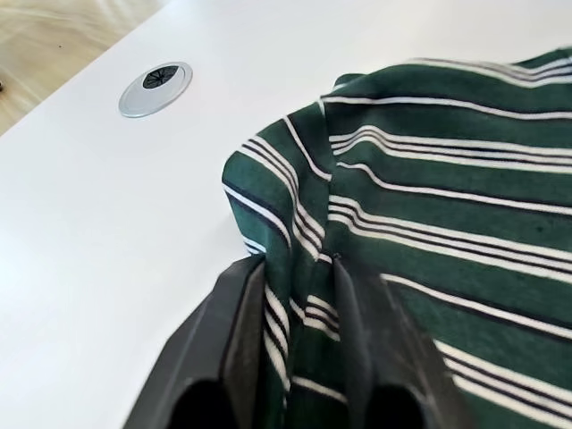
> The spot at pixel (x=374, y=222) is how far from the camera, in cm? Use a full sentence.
The camera sees the spot at pixel (x=374, y=222) at a depth of 9.9cm.
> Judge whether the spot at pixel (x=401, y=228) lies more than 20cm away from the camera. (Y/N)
N
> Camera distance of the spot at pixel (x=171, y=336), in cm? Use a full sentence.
The spot at pixel (x=171, y=336) has a depth from the camera of 6.1cm.
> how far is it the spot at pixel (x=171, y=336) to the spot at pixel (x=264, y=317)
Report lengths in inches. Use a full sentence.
The vector from the spot at pixel (x=171, y=336) to the spot at pixel (x=264, y=317) has a length of 1.0in.
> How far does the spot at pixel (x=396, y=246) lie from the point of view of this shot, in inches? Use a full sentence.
In camera coordinates, the spot at pixel (x=396, y=246) has a depth of 3.7in.
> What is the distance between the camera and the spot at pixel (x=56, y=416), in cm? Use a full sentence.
From the viewpoint of this photo, the spot at pixel (x=56, y=416) is 10.5cm away.
